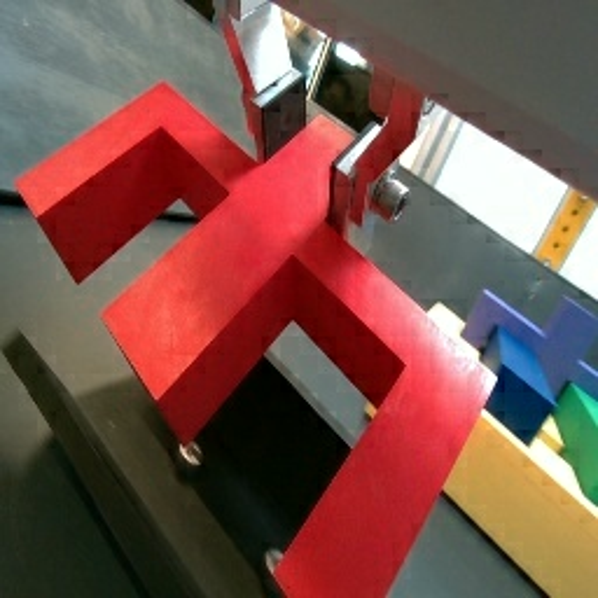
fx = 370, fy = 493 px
Q1. Does the camera see the point at (332, 54) from a shorter distance than the point at (153, 456)?
A1. No

Q2. What's the depth of the point at (470, 419) in this frame? No need to be exact.
A2. The camera is separated from the point at (470, 419) by 9 cm.

Q3. If I'm looking through this camera, how far away is the point at (262, 24)? No need to be exact.
A3. The camera is separated from the point at (262, 24) by 12 cm.

Q4. Say the depth of the point at (153, 19). No need to be exact.
A4. The estimated depth of the point at (153, 19) from the camera is 38 cm.

